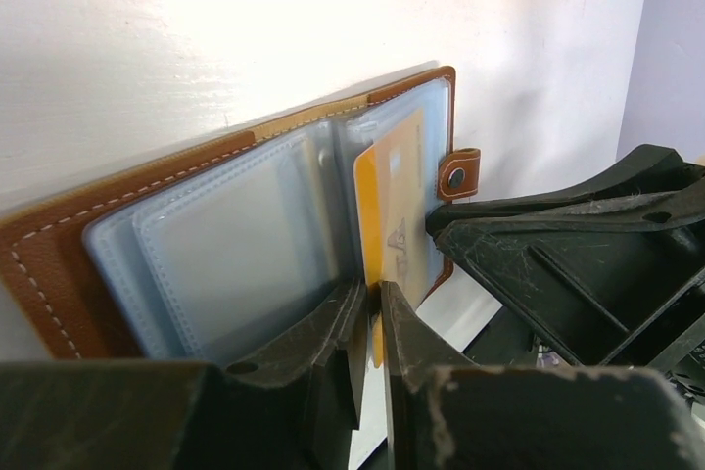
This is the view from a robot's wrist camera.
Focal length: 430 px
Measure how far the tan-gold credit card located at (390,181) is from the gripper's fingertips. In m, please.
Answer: 0.037 metres
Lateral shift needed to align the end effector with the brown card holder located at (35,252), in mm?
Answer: Left by 56 millimetres
